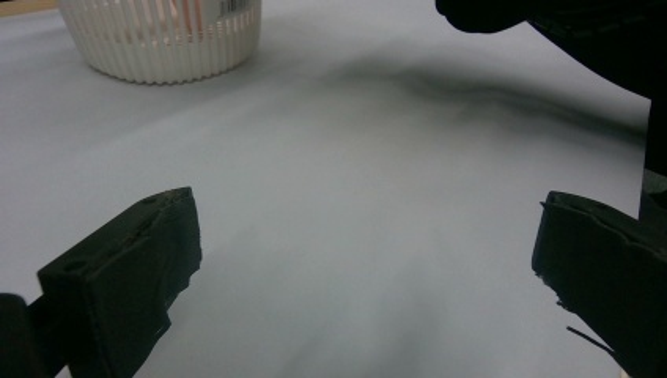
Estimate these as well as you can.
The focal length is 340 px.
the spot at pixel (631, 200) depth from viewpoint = 0.235 meters
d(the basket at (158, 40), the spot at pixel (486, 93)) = 0.278 meters
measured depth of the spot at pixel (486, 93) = 0.319 meters
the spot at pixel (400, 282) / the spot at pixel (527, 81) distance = 0.296 meters
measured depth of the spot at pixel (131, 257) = 0.062 meters
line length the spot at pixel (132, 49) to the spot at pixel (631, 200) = 0.360 meters
